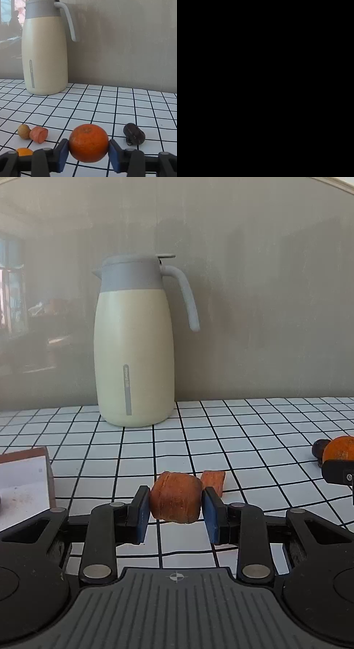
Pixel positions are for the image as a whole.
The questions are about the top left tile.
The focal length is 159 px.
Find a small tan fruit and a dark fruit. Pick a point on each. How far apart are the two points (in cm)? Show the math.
Small tan fruit: at (23, 131), depth ≈ 26.4 cm
Dark fruit: at (134, 136), depth ≈ 24.5 cm
Gap across the image ≈ 18.9 cm
Depth gap = 26.4 - 24.5 = 1.9 cm
Distance = √(gap across the image² + depth gap²) = √(18.9² + 1.9²) = 19.0 cm
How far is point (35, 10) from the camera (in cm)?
33.2
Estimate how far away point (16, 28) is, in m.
0.490
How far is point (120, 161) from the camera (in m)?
0.096
